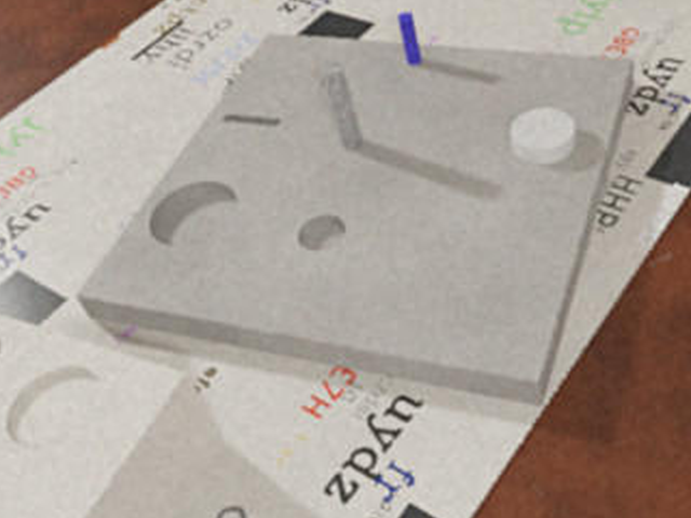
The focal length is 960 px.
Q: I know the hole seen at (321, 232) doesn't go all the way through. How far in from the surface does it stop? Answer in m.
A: 0.006 metres
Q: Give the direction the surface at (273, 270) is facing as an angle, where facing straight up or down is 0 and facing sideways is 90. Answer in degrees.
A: 0 degrees
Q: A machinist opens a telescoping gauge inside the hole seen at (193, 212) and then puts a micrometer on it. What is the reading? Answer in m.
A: 0.039 metres
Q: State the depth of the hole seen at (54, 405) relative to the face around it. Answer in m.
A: 0.003 metres
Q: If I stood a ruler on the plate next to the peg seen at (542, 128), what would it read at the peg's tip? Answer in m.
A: 0.008 metres
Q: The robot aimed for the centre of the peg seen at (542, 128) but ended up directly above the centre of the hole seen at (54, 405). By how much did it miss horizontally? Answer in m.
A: 0.215 metres
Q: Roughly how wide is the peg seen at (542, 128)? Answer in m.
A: 0.027 metres
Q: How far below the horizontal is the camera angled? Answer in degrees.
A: 46 degrees
